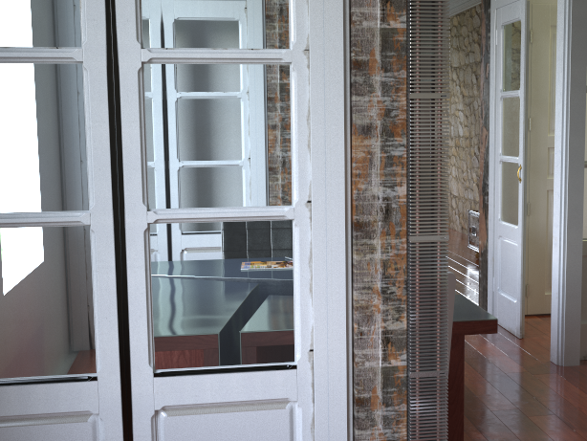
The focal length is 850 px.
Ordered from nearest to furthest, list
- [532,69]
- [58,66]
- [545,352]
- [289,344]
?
[58,66] → [289,344] → [545,352] → [532,69]

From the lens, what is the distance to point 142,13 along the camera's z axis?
2.28 m

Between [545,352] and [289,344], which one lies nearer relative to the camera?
[289,344]

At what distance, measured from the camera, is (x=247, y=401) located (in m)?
2.42

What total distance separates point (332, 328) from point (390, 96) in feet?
2.22

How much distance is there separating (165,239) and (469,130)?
333 inches

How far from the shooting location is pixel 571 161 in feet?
15.4

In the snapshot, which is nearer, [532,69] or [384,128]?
[384,128]

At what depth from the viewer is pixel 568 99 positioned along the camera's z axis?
4.65m

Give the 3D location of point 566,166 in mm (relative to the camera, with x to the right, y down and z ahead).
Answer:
(1542, -303, 4693)

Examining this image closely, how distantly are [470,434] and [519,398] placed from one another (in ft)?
1.97

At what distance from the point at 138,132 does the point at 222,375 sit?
2.33 ft

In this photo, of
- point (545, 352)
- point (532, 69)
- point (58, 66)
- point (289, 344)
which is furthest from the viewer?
point (532, 69)

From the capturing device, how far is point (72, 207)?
7.62 ft

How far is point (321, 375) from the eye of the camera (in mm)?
2419

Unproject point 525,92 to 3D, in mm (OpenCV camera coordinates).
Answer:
(1465, -811, 5271)

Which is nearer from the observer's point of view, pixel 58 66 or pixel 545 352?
pixel 58 66

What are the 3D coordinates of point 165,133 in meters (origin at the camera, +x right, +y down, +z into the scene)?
(-0.34, -0.24, 2.33)

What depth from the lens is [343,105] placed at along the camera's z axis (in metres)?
2.34

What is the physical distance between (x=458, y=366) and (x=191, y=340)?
1.65m

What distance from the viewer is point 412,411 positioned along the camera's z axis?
7.95ft

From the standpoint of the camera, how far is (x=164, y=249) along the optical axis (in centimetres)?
236

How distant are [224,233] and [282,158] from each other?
0.87 feet
